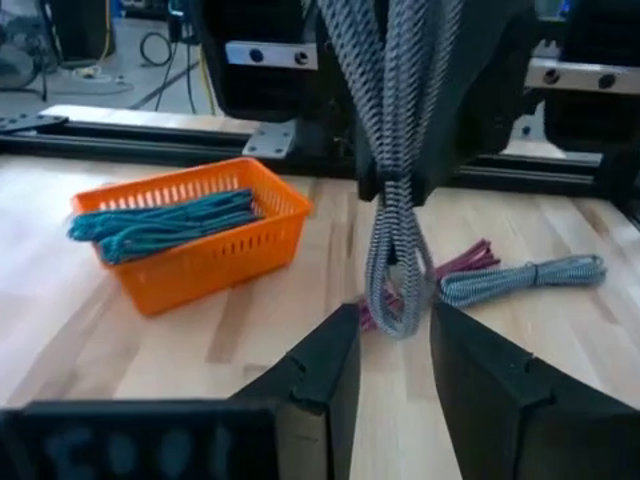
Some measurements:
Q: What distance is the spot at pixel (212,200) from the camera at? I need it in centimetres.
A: 37.2
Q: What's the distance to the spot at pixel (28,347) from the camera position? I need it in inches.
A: 11.5
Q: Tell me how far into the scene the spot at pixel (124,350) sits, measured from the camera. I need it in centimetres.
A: 29.2
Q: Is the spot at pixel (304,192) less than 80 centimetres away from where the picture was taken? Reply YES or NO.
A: YES
